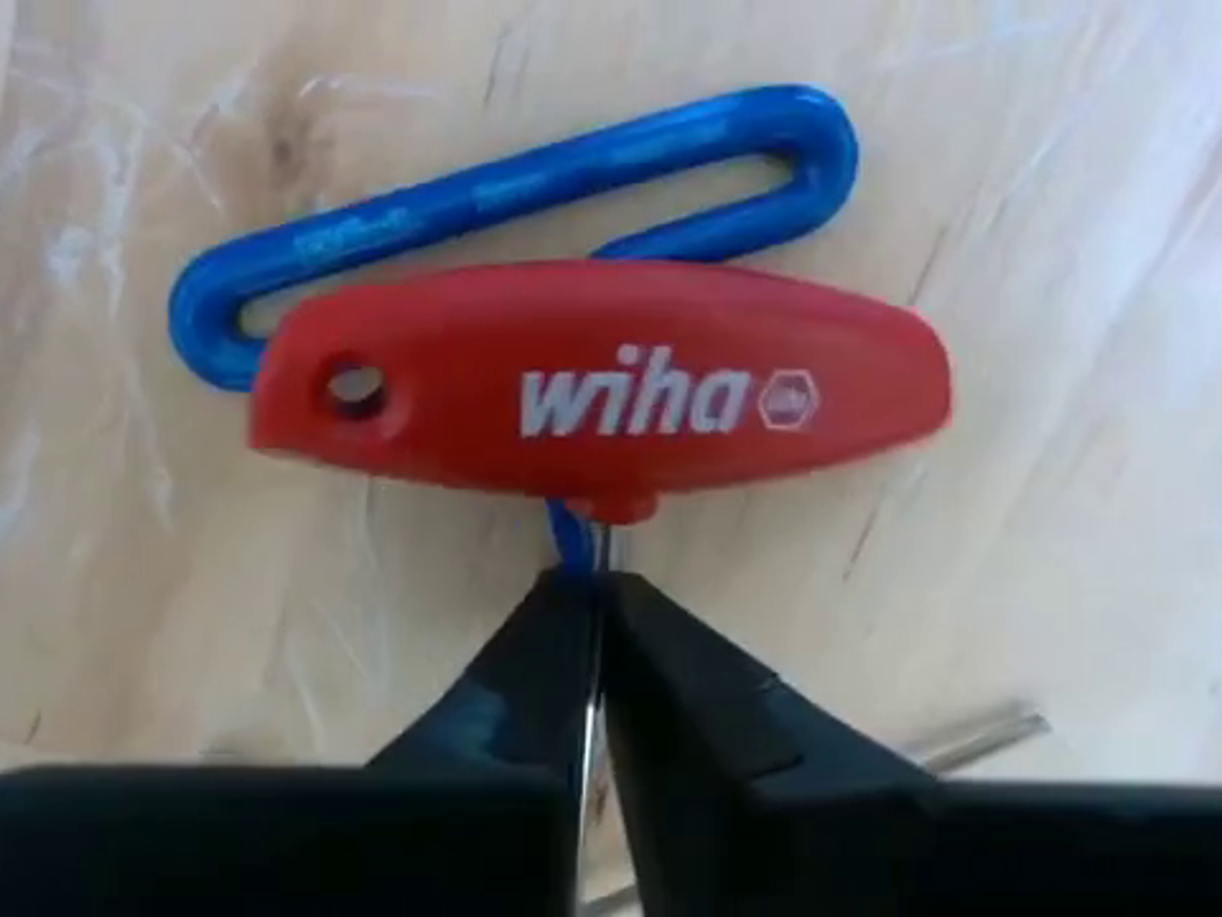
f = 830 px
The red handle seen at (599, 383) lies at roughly 0.08 meters from the camera.
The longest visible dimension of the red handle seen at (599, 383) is 0.07 meters.
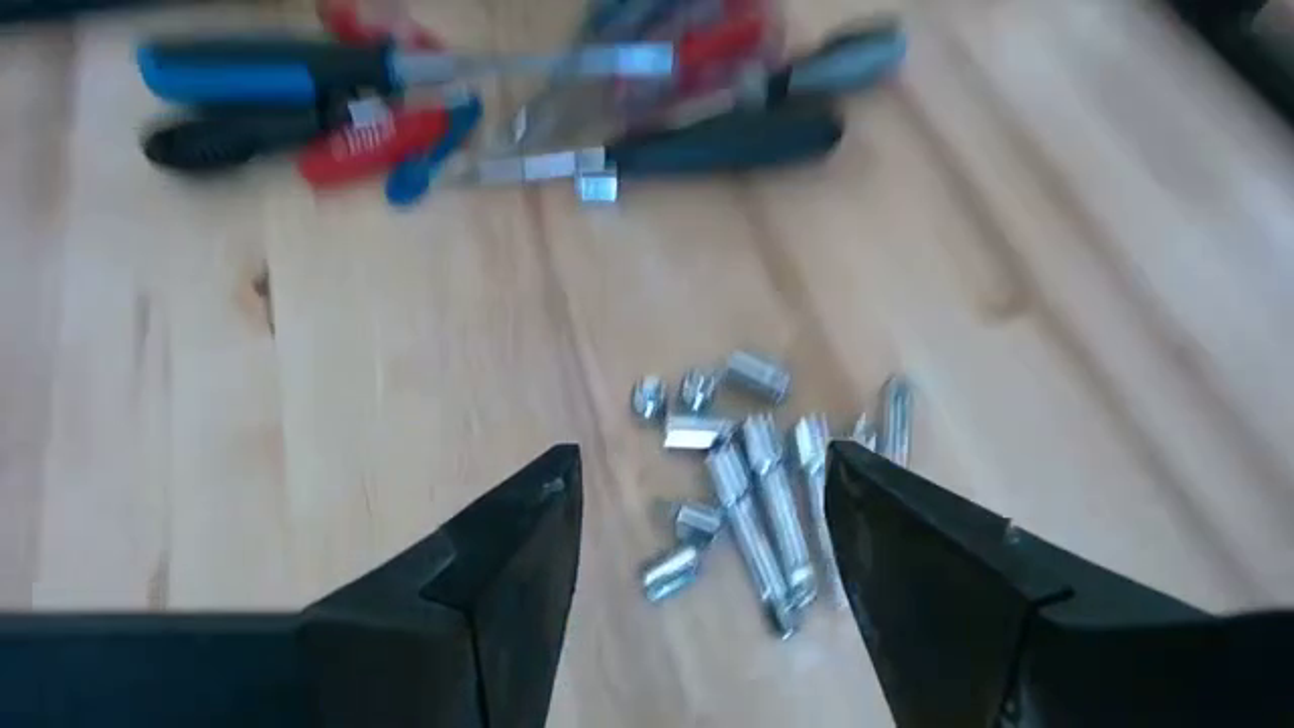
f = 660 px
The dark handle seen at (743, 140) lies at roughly 0.31 meters from the camera.
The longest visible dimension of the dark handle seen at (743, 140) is 0.11 meters.
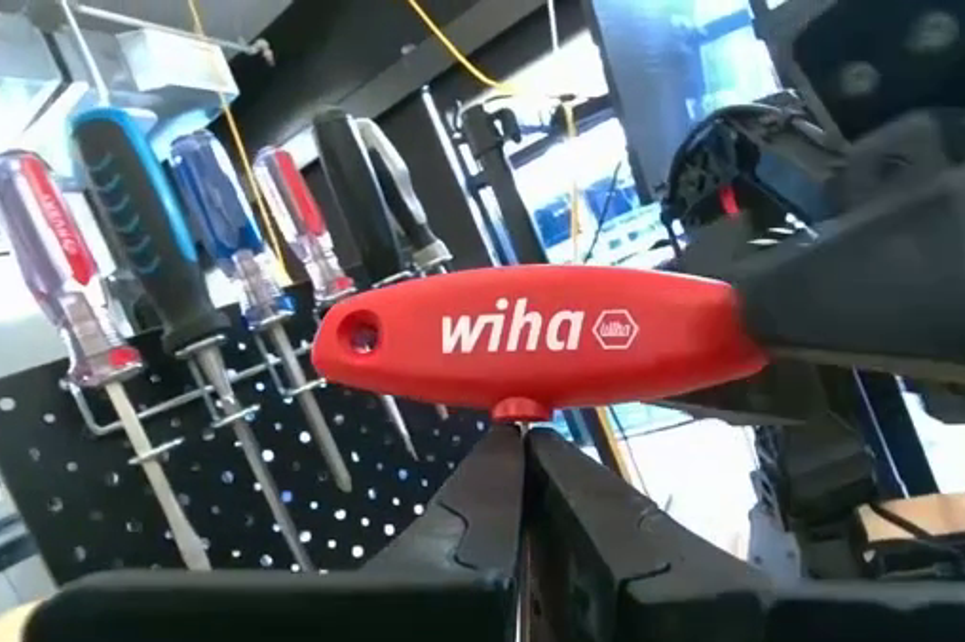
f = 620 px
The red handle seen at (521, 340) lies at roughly 0.10 meters from the camera.
